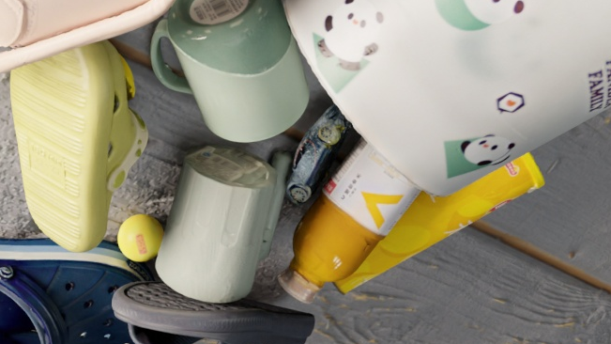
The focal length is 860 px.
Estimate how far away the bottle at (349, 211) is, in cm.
74.6
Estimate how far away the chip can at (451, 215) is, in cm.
80.2
